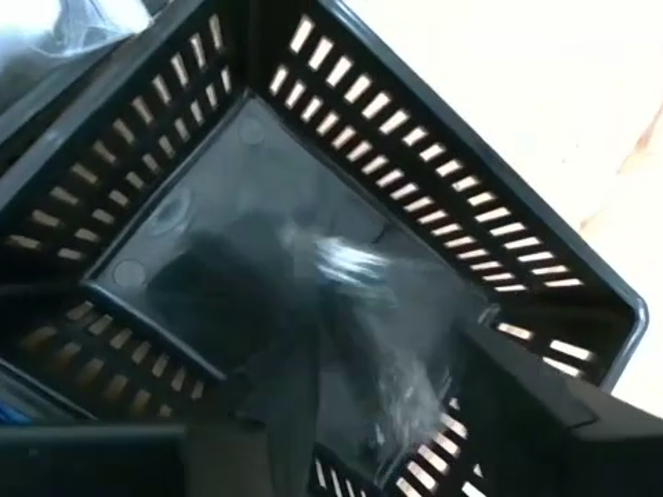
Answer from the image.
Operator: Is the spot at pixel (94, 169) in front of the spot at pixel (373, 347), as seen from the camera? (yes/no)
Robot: Yes.
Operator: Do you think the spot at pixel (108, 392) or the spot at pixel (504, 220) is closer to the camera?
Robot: The spot at pixel (108, 392).
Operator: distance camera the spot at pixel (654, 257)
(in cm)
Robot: 20.8 cm.
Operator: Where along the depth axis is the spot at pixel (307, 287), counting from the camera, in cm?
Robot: 15.8 cm.
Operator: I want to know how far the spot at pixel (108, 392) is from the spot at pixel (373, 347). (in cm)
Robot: 9.0 cm.
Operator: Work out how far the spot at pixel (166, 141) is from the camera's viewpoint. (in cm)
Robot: 13.1 cm.
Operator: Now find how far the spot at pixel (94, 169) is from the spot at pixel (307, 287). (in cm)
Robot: 7.7 cm.
